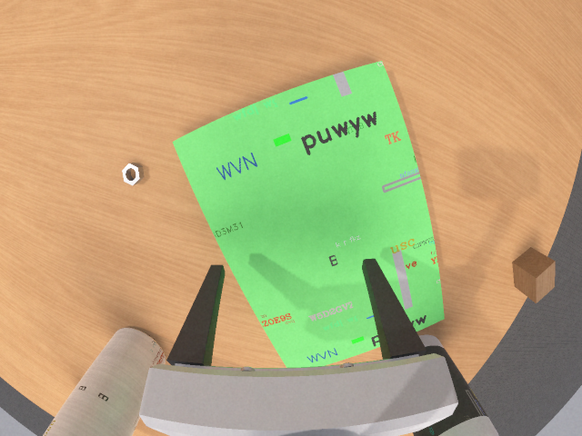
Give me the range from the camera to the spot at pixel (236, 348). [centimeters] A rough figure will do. 20 cm
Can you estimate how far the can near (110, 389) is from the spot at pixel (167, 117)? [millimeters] 186 mm
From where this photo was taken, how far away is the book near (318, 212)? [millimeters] 157 mm
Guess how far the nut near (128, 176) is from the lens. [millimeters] 160 mm
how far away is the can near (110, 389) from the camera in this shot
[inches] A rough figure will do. 5 in
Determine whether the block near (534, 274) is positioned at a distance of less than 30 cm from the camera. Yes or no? Yes
